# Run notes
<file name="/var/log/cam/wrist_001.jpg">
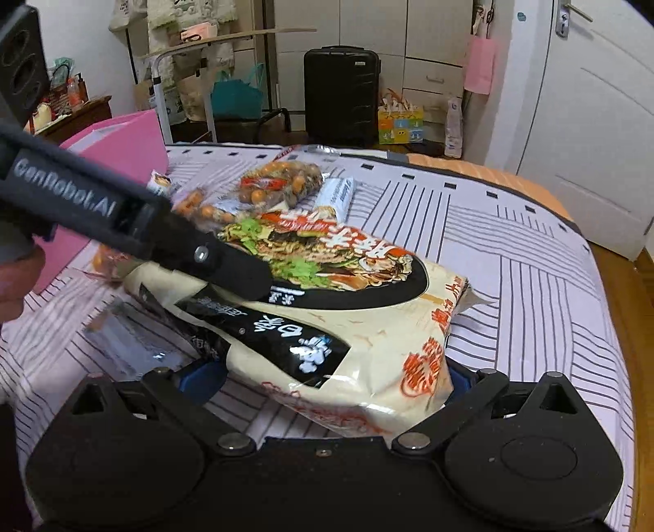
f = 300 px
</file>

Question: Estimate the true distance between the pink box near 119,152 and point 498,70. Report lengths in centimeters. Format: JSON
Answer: {"estimate_cm": 123.6}

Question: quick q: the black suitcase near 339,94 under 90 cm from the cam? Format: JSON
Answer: {"estimate": false}

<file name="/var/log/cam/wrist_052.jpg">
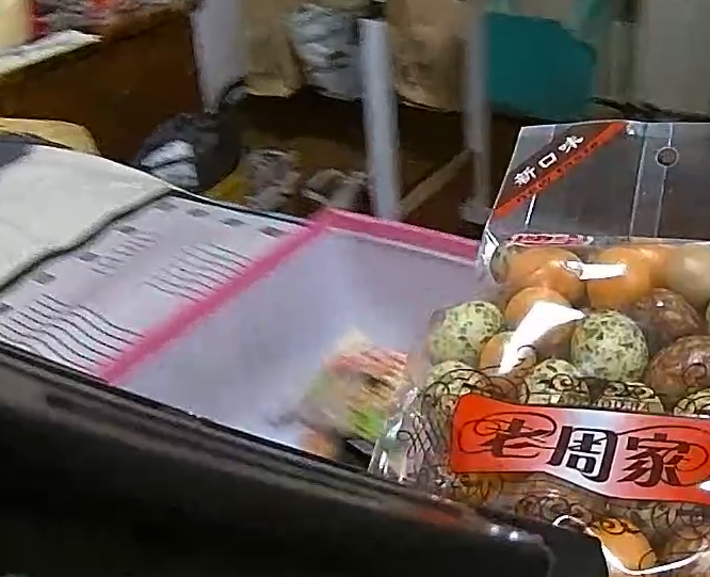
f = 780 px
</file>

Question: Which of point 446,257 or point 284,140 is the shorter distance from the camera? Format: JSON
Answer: {"estimate": "point 446,257"}

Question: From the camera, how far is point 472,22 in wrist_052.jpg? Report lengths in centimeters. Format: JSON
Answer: {"estimate_cm": 131.9}

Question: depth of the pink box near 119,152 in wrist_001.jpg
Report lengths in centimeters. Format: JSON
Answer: {"estimate_cm": 29.9}

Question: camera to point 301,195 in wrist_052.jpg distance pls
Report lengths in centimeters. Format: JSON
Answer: {"estimate_cm": 171.1}

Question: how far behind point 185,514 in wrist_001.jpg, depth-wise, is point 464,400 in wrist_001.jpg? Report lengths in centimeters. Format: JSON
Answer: {"estimate_cm": 3.7}

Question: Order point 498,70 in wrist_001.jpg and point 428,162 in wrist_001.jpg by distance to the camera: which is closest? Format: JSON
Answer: {"estimate": "point 428,162 in wrist_001.jpg"}

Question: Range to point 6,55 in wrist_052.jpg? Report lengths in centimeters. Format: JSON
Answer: {"estimate_cm": 123.2}

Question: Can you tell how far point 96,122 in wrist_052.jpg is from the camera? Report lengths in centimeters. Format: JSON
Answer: {"estimate_cm": 131.0}

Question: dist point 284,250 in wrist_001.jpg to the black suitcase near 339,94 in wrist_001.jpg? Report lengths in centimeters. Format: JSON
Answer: {"estimate_cm": 145.2}

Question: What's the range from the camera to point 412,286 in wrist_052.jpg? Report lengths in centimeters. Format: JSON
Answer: {"estimate_cm": 48.9}

